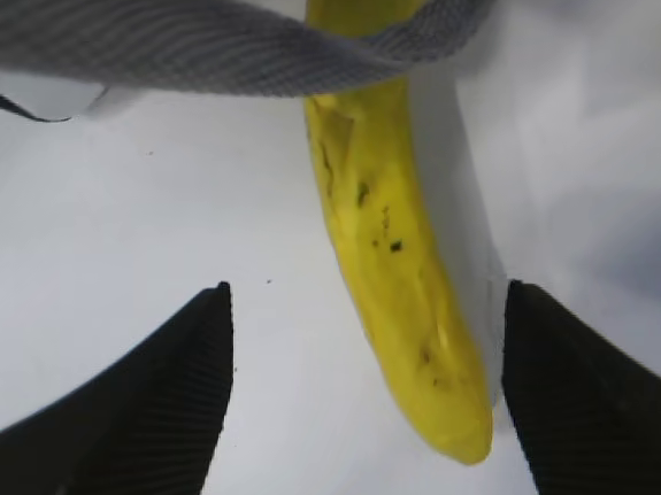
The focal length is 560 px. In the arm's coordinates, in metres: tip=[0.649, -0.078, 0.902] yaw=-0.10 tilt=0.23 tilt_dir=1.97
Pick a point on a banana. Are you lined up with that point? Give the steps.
Banana: pixel (378, 215)
Spot straight below the gripper: (380, 252)
Gap right in the image ≈ 0.000 m
Gap up in the image ≈ 0.011 m
Image right, in the arm's axes = (cos(yaw), sin(yaw)) = (cos(-0.10), sin(-0.10)) = (0.995, -0.100)
Image up, in the arm's axes = (-sin(yaw), cos(yaw)) = (0.100, 0.995)
Move = gap right × image right + gap up × image up = 0.000 × (0.995, -0.100) + 0.011 × (0.100, 0.995) = (0.001, 0.011) m
New position = tip + move = (0.649, -0.078) + (0.001, 0.011) = (0.650, -0.067) m
Distance to move = √(0.001² + 0.011²) = 0.011 m
Lined up (within 0.02 m)? 0.011 < 0.02, so yes
